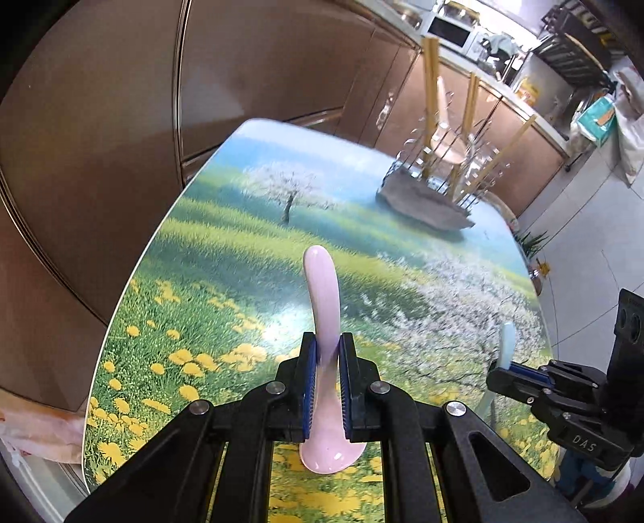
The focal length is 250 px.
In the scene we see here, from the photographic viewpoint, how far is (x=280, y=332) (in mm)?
195

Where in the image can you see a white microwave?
[450, 29]

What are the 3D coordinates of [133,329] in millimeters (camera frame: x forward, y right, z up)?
(153, -157, -45)

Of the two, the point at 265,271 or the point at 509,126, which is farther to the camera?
the point at 509,126

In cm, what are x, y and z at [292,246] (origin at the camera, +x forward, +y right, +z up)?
(24.6, -3.4, 2.8)

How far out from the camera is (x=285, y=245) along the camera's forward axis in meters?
0.244

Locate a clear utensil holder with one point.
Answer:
(438, 193)

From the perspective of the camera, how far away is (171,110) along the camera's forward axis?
0.235 m

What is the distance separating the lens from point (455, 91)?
0.829 metres

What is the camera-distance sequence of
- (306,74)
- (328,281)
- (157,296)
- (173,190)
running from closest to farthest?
(328,281) → (157,296) → (173,190) → (306,74)

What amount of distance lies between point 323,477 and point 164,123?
0.436 metres

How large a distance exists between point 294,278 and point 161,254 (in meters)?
0.131

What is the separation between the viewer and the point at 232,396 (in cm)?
15.6

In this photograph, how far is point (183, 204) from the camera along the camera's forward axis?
23.4 centimetres

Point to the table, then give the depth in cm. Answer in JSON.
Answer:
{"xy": [226, 225], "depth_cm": 23.6}

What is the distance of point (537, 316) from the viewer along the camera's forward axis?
32.0 cm

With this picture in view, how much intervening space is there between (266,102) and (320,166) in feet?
0.698

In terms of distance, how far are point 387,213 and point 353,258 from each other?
0.106 metres

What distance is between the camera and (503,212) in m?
1.010

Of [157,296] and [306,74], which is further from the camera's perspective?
[306,74]
